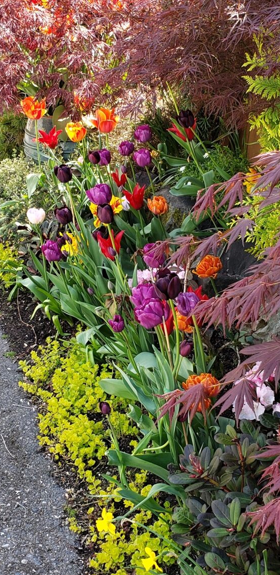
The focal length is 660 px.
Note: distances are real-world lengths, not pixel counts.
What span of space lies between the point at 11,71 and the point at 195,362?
8.16 ft

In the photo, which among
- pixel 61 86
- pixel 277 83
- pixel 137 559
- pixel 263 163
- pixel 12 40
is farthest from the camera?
pixel 61 86

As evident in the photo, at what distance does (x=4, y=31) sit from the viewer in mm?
3793

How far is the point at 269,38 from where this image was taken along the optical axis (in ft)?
8.38

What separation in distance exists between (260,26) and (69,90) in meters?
2.12

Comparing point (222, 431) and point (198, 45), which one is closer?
point (222, 431)

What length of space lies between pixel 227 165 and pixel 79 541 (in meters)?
1.95

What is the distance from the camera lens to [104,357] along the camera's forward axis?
297cm

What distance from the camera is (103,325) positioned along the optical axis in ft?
10.0

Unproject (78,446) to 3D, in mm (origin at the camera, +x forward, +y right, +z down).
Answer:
(2522, -234, 607)

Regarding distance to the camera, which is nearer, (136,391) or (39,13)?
(136,391)

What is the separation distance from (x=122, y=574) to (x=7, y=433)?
0.94m

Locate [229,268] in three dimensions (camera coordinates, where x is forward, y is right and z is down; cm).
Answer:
(304, 42, -9)

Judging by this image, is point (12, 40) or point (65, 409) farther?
point (12, 40)

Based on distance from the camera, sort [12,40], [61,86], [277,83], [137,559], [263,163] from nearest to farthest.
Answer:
[263,163] → [137,559] → [277,83] → [12,40] → [61,86]

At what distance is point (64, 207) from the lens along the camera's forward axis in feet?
11.8

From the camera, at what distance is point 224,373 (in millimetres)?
2531

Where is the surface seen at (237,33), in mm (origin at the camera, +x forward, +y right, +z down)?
(2606, 390, -1016)

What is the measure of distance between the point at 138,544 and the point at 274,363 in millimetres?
1013

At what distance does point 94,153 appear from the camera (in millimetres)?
2895

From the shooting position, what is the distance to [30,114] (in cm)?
351

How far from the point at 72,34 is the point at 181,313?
2.65 m

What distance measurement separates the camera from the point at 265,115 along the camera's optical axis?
2.65 m
